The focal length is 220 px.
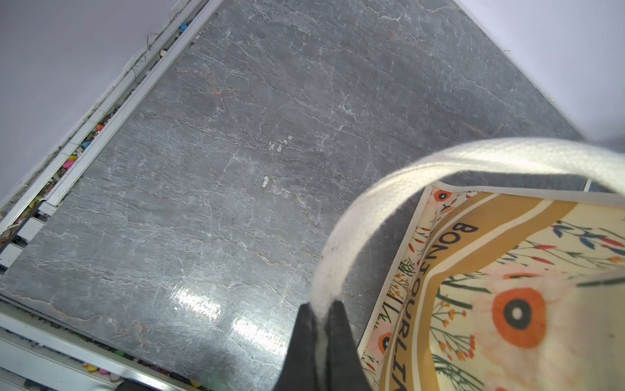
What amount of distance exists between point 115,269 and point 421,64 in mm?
524

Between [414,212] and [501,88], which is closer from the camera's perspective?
[414,212]

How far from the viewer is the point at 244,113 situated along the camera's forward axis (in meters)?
0.296

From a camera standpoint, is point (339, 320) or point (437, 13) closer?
point (339, 320)

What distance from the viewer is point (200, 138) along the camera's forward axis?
0.912 feet

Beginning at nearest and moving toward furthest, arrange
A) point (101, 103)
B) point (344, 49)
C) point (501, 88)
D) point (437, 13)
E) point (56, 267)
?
point (56, 267), point (101, 103), point (344, 49), point (437, 13), point (501, 88)

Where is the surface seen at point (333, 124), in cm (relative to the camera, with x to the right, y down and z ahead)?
(2.5, -9.5, 33.0)

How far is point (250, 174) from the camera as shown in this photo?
29.2cm

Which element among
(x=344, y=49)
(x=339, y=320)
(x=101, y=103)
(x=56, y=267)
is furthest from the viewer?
(x=344, y=49)

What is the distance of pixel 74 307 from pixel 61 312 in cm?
1.1

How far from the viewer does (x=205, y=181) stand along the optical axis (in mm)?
276

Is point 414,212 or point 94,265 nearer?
point 94,265

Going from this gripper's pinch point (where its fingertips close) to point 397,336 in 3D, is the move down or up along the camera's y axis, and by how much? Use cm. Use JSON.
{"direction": "down", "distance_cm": 9.7}

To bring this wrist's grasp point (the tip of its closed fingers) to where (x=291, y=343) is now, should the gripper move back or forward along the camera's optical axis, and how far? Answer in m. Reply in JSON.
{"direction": "back", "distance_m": 0.022}

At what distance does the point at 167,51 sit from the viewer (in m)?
0.282

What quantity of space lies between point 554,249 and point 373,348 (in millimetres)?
238

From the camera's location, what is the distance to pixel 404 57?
377mm

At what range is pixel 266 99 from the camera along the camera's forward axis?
30.5cm

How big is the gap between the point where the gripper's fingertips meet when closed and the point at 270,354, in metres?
0.242

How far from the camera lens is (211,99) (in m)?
0.286

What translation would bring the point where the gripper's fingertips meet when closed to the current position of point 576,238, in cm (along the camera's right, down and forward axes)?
(19.9, -1.8, 7.3)

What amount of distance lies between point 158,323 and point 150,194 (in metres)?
0.140

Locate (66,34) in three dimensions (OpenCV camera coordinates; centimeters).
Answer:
(-25.5, -15.0, 22.3)

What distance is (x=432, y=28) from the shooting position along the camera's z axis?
40.1 cm

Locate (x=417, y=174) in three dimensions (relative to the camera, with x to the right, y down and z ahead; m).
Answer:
(0.048, -0.008, 0.104)

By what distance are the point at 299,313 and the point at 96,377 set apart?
310 millimetres

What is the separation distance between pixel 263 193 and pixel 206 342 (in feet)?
0.595
